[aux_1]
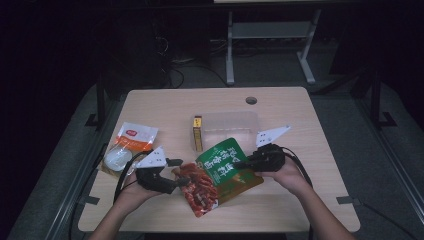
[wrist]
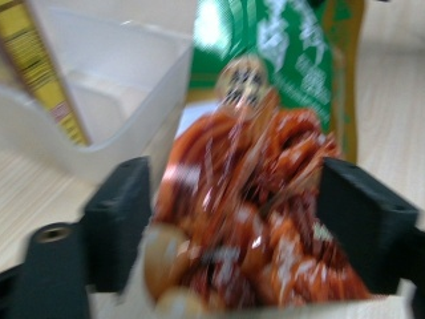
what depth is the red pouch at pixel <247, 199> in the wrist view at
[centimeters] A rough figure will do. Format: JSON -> {"result_cm": 15}
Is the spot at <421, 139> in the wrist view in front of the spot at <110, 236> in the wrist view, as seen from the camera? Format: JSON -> {"result": false}
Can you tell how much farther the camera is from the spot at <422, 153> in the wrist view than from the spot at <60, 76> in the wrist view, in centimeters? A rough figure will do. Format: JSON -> {"result_cm": 7}
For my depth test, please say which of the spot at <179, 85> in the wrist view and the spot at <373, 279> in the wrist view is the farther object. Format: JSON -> {"result": "spot at <179, 85> in the wrist view"}
